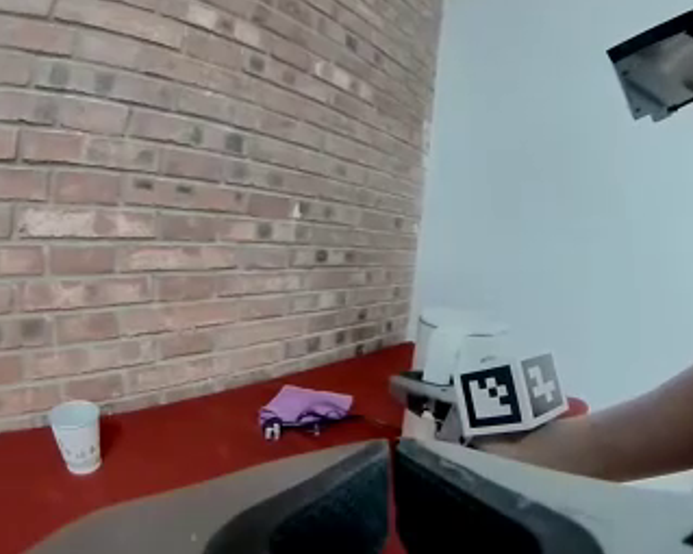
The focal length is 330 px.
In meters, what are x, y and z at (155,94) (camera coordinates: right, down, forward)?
(-0.344, -0.321, 0.509)

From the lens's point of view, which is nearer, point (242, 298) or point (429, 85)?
point (242, 298)

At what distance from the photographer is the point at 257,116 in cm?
65.5

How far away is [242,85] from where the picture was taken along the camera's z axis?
2.019ft

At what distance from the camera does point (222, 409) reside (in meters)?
0.618

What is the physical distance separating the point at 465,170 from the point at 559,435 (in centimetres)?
93.8

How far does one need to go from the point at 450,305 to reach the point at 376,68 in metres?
0.776

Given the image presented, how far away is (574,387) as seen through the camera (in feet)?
2.578

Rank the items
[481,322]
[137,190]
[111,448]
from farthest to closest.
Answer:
1. [137,190]
2. [111,448]
3. [481,322]

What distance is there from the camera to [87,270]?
491 mm

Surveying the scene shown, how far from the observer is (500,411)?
248mm

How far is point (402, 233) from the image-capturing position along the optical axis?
42.46 inches

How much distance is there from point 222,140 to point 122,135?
187 millimetres

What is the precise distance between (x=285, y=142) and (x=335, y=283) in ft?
1.268

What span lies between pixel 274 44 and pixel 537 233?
0.841 meters

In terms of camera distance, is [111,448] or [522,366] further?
[111,448]

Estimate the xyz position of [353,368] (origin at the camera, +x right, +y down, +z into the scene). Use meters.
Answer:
(0.016, 0.256, 0.903)

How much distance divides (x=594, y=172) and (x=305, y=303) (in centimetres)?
86.3

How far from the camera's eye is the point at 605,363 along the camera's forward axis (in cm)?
72.7

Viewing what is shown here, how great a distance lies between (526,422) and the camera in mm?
230

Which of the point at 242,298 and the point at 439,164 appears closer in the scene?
the point at 242,298

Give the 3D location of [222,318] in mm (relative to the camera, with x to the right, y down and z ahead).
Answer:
(-264, 86, 684)

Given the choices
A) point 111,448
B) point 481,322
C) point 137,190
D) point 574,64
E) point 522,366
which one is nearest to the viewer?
point 522,366
